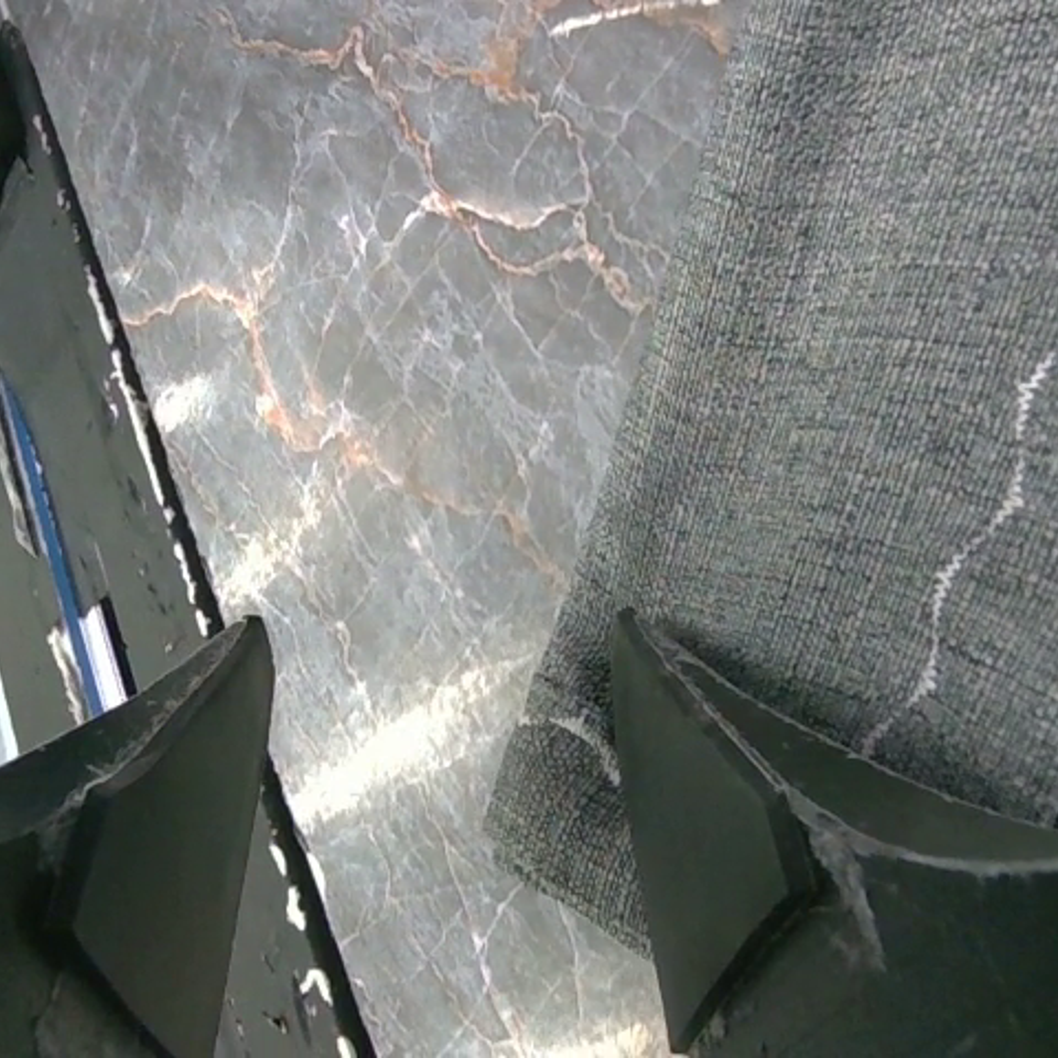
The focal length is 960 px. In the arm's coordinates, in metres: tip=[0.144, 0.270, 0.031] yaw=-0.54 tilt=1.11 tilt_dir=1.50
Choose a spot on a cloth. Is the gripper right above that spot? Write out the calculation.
Cloth: at (995, 497)
Going straight down, the gripper lands at: (545, 630)
Offset right in the picture ~ 0.072 m
Offset up in the picture ~ 0.020 m
Picture right, in the arm's axes = (cos(yaw), sin(yaw)) = (cos(-0.54), sin(-0.54)) = (0.858, -0.514)
Picture up, in the arm's axes = (-sin(yaw), cos(yaw)) = (0.514, 0.858)
Move = offset right * picture right + offset up * picture up = 0.072 * (0.858, -0.514) + 0.020 * (0.514, 0.858) = (0.072, -0.020) m
New position = tip + move = (0.144, 0.270) + (0.072, -0.020) = (0.216, 0.250) m
Distance to move = sqrt(0.072**2 + (-0.020)**2) = 0.075 m
Lined up (within 0.02 m)? 0.075 >= 0.02, so no
